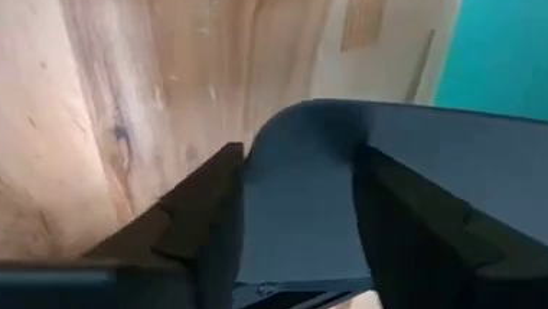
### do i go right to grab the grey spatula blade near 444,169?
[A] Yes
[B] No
[A] Yes

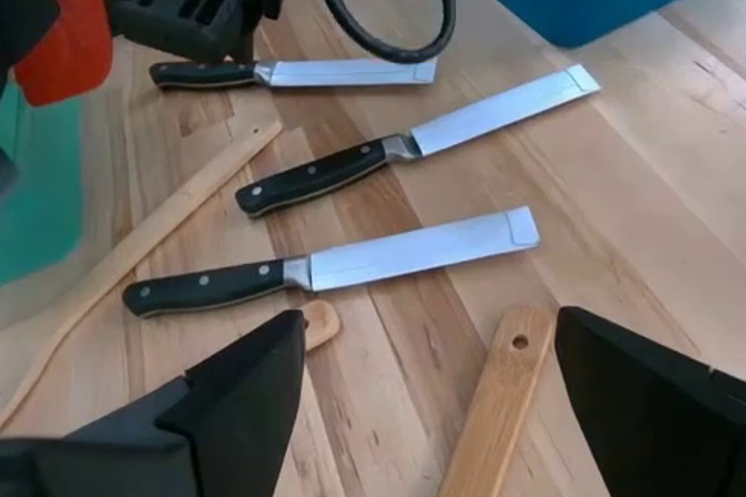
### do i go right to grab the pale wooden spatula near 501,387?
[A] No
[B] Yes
[B] Yes

